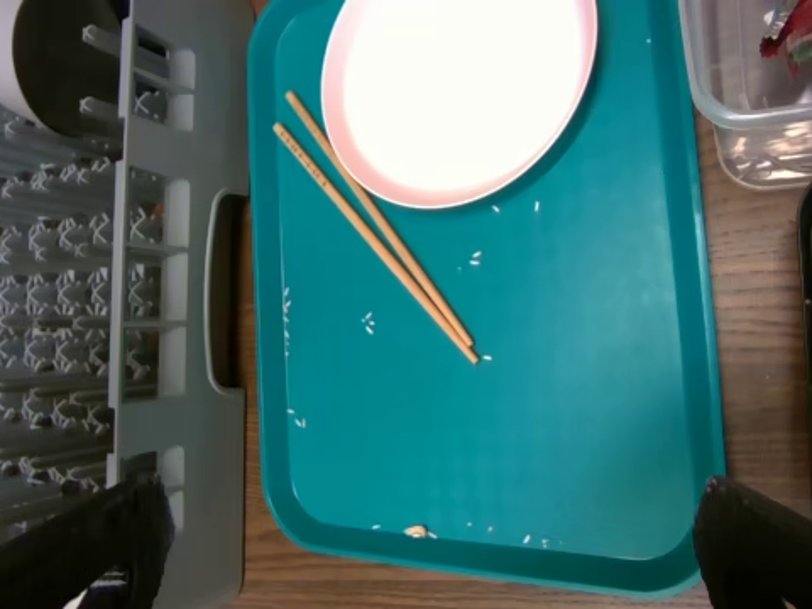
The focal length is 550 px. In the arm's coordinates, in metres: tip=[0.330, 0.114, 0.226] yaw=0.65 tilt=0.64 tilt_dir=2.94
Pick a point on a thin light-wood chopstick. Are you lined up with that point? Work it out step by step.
Thin light-wood chopstick: at (293, 146)
Going straight down, the gripper lands at: (616, 382)
Offset right in the image ≈ -0.230 m
Offset up in the image ≈ 0.165 m
Image right, in the arm's axes = (cos(yaw), sin(yaw)) = (cos(0.65), sin(0.65)) = (0.796, 0.605)
Image up, in the arm's axes = (-sin(yaw), cos(yaw)) = (-0.605, 0.796)
Move = offset right · image right + offset up · image up = -0.230 · (0.796, 0.605) + 0.165 · (-0.605, 0.796) = (-0.283, -0.008) m
Target = tip + move = (0.330, 0.114) + (-0.283, -0.008) = (0.047, 0.106) m
Distance to move = √((-0.283)² + (-0.008)²) = 0.283 m
Lined up (within 0.02 m)? 0.283 ≥ 0.02, so no
